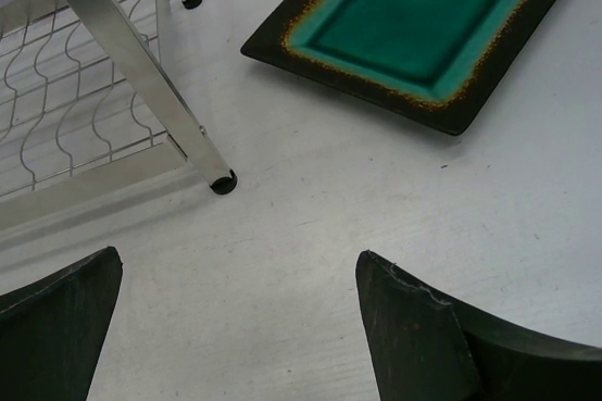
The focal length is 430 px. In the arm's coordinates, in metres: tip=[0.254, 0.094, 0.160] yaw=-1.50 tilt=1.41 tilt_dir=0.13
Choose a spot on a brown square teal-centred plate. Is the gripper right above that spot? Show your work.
Brown square teal-centred plate: at (412, 12)
Going straight down, the gripper lands at: (322, 348)
Offset right in the image ≈ 0.100 m
Offset up in the image ≈ 0.270 m
Image right, in the arm's axes = (cos(yaw), sin(yaw)) = (cos(-1.50), sin(-1.50)) = (0.071, -0.997)
Image up, in the arm's axes = (-sin(yaw), cos(yaw)) = (0.997, 0.071)
Move = offset right · image right + offset up · image up = 0.100 · (0.071, -0.997) + 0.270 · (0.997, 0.071) = (0.276, -0.081) m
New position = tip + move = (0.254, 0.094) + (0.276, -0.081) = (0.530, 0.013) m
Length of the move = √(0.276² + (-0.081)²) = 0.288 m
Lined up (within 0.02 m)? 0.288 ≥ 0.02, so no
